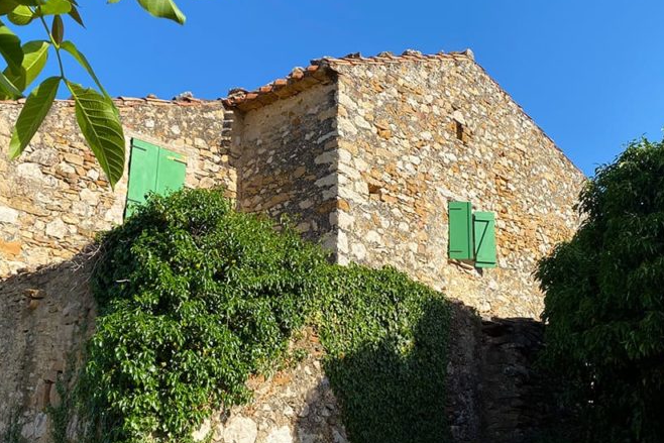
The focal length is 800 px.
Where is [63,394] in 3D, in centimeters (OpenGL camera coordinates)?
(-245, -157, -719)

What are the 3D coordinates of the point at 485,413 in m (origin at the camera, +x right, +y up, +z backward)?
(1.87, -2.34, -10.04)

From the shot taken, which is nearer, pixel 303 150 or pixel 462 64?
pixel 303 150

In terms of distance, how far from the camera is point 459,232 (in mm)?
10881

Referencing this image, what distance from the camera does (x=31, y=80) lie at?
1.96 meters

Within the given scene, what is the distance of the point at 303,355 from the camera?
7.70 m

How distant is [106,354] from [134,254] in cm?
95

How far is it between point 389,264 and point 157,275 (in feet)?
11.4

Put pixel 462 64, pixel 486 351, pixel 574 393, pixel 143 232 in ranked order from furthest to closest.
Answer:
pixel 462 64, pixel 486 351, pixel 574 393, pixel 143 232

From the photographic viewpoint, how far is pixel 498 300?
444 inches

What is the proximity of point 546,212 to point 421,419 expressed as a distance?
5.06 m

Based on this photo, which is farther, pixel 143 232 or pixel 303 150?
pixel 303 150

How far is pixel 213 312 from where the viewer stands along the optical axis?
7.02 metres

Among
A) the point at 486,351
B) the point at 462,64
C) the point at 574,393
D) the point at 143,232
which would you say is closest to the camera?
the point at 143,232

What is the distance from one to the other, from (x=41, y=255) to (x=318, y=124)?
3.70m

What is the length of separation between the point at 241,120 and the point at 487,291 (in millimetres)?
4124

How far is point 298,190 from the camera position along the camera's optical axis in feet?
32.7

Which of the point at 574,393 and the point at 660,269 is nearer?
the point at 660,269

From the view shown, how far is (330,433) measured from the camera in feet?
25.5

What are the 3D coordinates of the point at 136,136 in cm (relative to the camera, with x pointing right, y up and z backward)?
(-248, 108, -1002)

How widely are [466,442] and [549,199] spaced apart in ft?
15.8

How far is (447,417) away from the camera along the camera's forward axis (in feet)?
30.8

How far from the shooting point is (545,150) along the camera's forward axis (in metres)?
13.3
